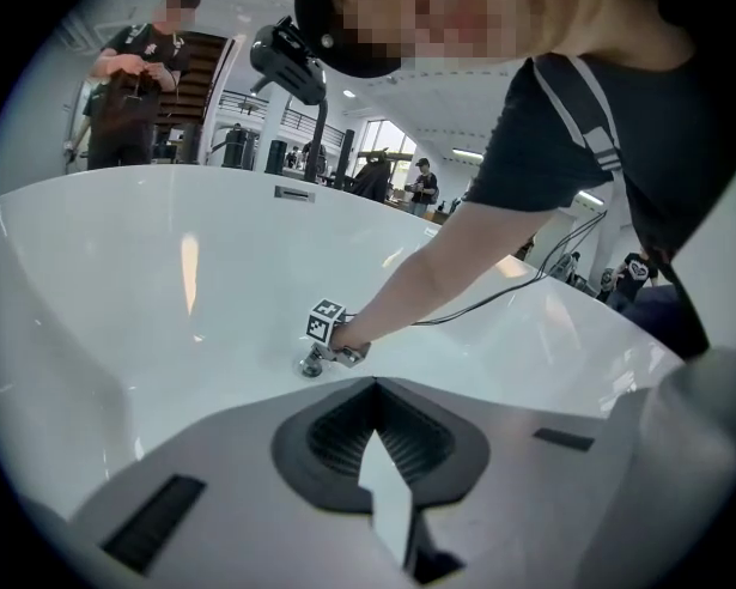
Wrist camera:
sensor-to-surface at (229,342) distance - 388 mm
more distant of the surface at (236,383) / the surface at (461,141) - The surface at (461,141)
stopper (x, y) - (311,369)
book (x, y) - Not in the image
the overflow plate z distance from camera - 401 mm
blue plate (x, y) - Not in frame
